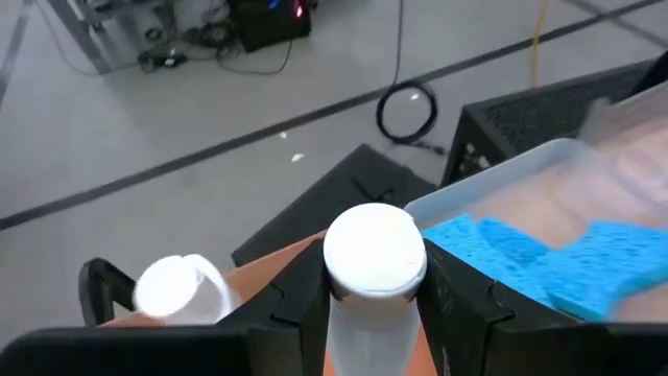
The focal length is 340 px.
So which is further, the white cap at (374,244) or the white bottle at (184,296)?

The white bottle.

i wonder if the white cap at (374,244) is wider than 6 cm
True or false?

False.

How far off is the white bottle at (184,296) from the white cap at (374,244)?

3.5 in.

